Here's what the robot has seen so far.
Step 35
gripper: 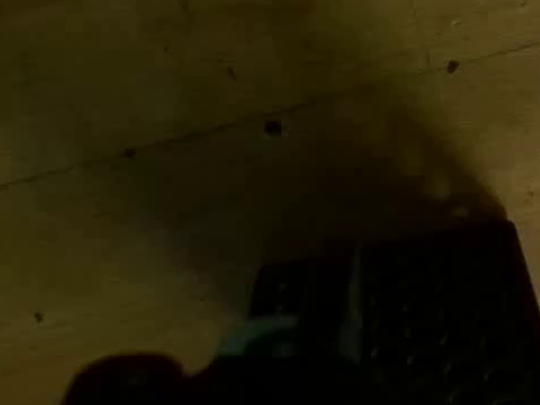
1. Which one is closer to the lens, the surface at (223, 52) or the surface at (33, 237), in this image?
The surface at (223, 52) is in front.
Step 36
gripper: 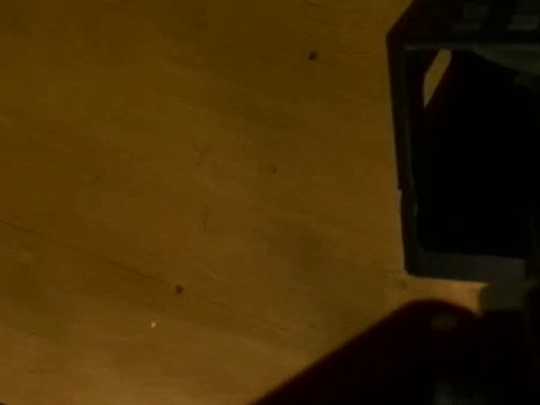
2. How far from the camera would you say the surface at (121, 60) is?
42.6 cm or so.
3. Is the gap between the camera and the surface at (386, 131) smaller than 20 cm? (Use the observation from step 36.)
No.
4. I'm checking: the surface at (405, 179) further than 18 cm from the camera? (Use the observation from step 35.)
Yes.
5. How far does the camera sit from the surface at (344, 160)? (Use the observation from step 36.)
It's 40.5 cm away.
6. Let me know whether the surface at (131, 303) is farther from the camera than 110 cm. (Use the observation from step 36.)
No.
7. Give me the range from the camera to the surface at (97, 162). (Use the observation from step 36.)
46.6 cm, roughly.
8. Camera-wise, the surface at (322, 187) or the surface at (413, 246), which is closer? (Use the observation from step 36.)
The nearer one is the surface at (413, 246).
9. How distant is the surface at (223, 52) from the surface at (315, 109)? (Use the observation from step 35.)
About 5.0 cm.
